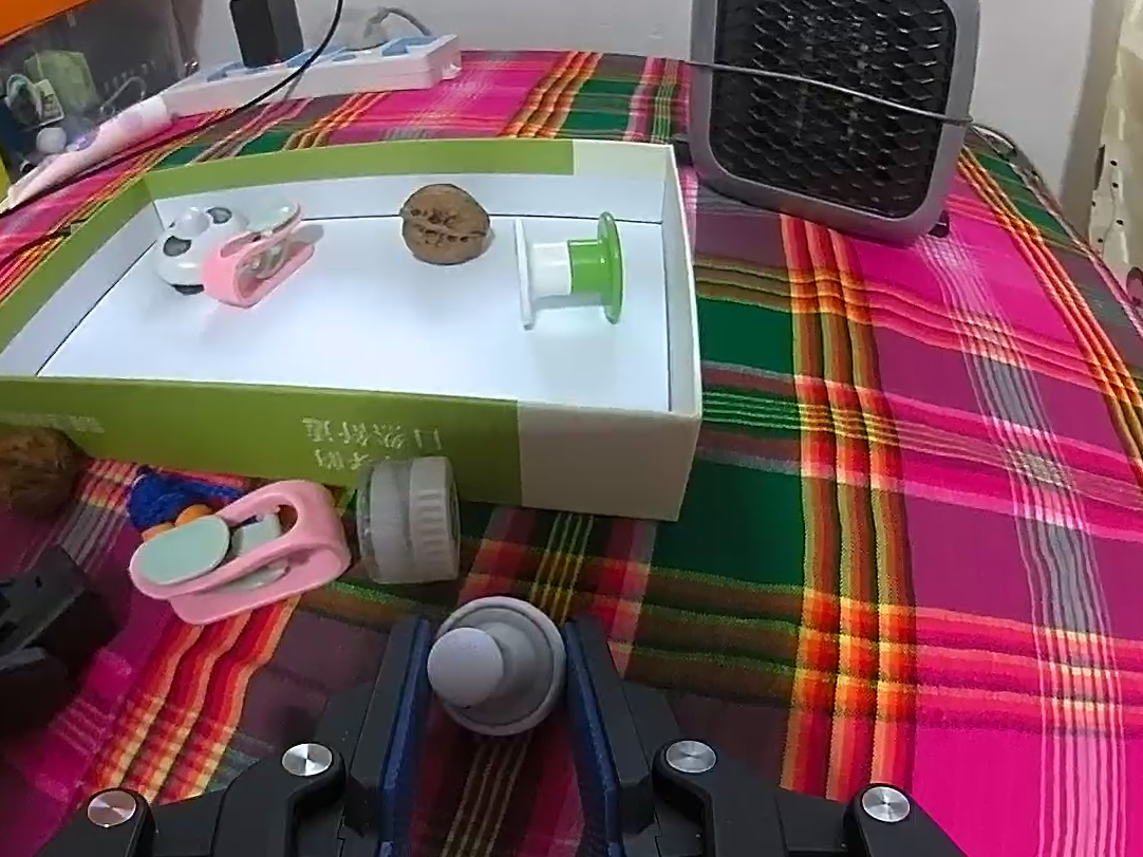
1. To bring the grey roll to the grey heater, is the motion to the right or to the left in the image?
Right
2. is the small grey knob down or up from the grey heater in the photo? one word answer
Down
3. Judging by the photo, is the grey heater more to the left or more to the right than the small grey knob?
Right
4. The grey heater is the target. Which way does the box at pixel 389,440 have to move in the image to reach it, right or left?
Right
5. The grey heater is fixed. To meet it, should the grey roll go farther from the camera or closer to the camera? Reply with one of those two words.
Farther
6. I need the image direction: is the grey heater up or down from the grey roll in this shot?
Up
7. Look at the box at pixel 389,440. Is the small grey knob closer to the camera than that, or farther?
Closer
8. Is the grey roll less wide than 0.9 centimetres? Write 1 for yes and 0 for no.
0
